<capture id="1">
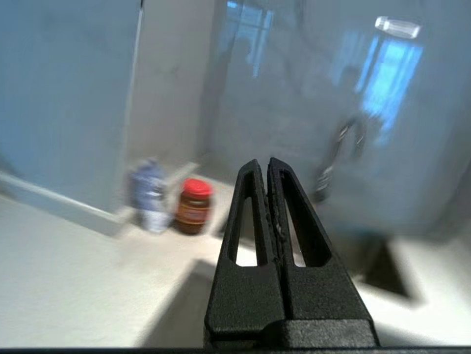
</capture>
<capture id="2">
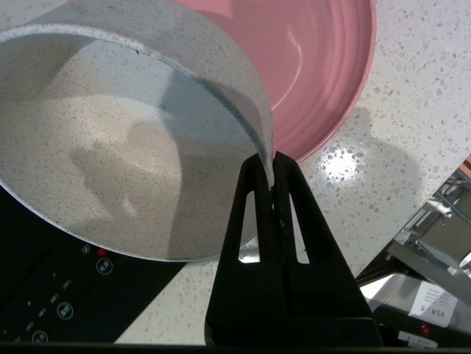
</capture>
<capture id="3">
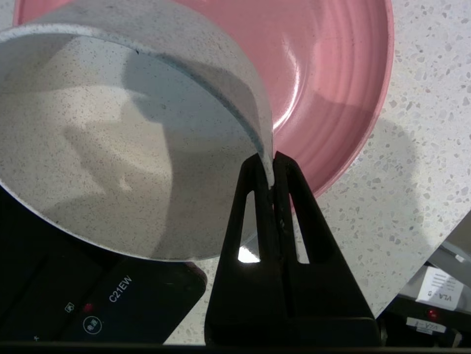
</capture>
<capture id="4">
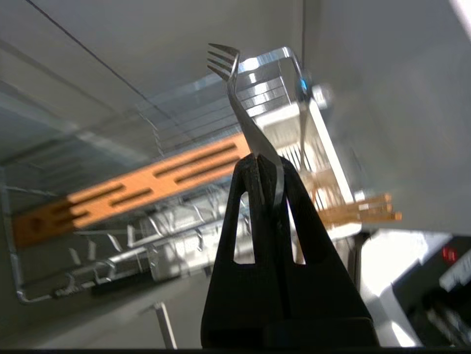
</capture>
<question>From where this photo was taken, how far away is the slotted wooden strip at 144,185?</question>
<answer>39.8 cm</answer>
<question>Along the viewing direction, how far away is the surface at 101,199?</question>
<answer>41.6 cm</answer>
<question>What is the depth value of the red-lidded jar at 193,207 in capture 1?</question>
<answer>69.8 cm</answer>
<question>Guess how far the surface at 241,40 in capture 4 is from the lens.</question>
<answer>51.4 cm</answer>
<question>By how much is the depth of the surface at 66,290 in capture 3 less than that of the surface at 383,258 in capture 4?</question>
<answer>42.8 cm</answer>
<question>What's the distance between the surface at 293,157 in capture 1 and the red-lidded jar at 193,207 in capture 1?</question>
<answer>44.0 cm</answer>
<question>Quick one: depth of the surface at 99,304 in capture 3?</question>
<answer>20.5 cm</answer>
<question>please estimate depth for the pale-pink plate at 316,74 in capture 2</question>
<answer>21.3 cm</answer>
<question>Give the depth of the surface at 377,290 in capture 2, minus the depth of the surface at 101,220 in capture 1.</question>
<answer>17.0 cm</answer>
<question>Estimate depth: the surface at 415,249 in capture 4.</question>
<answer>62.4 cm</answer>
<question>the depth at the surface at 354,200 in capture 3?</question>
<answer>19.1 cm</answer>
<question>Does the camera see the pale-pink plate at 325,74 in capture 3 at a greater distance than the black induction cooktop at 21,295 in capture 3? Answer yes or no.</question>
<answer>No</answer>
